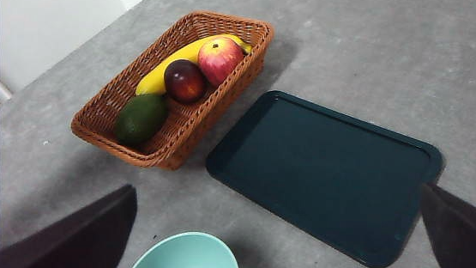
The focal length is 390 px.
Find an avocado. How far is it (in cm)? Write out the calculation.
Position in the image: (142, 117)
Endpoints: (126, 105), (154, 133)
Size in the image = sqrt((154 - 126)^2 + (133 - 105)^2) = 40 px
Actual size: about 5.9 cm
Depth = focal length * actual size / size in the image = 390 * 5.9 / 40 = 57.5 cm
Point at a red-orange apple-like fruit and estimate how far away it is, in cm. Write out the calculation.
Position in the image: (220, 54)
Endpoints: (204, 73), (233, 40)
Size in the image = sqrt((233 - 204)^2 + (73 - 40)^2) = 44 px
Actual size: about 6.7 cm
Depth = focal length * actual size / size in the image = 390 * 6.7 / 44 = 59.4 cm
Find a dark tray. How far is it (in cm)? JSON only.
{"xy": [340, 176], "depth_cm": 47.0}
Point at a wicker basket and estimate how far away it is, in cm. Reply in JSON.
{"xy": [166, 150], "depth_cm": 48.1}
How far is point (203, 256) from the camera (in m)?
0.402
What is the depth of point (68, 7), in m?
1.201
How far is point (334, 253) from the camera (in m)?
0.410
